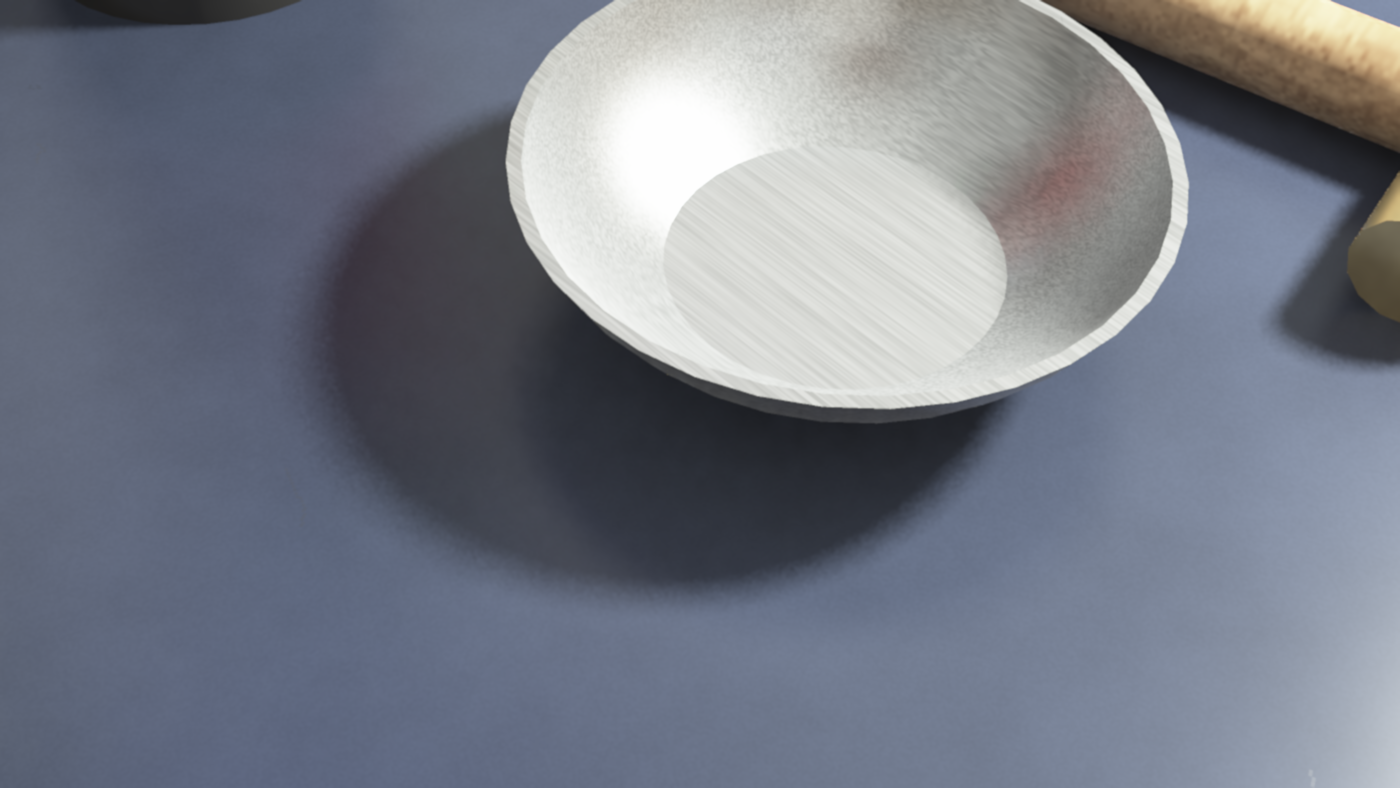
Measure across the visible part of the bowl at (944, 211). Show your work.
Physical span ≈ 12.9 cm
Opposite edges: (515, 211), (1186, 211)
Span in pixels = 1186 − 515 = 671 px
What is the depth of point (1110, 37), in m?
0.449
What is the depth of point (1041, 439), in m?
0.365
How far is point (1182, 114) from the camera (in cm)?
43.1
